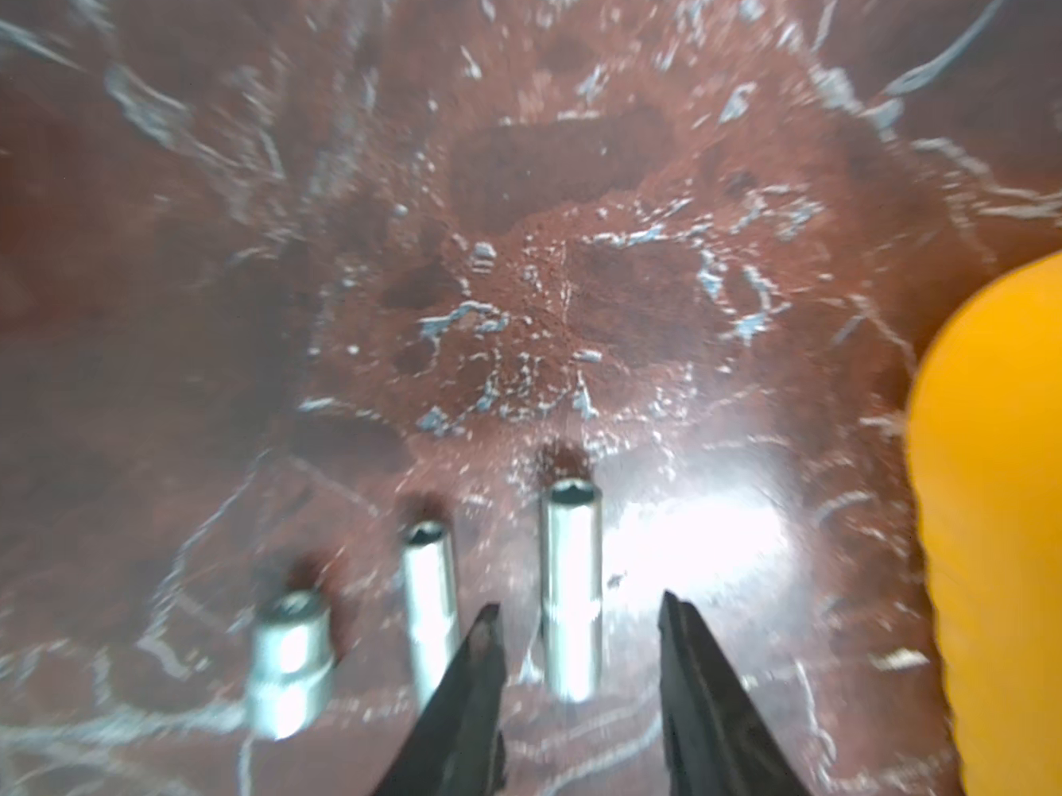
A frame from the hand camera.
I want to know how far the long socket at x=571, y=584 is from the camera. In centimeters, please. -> 12.8 cm from the camera.
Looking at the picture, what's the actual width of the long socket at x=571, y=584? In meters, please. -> Just about 0.015 m.
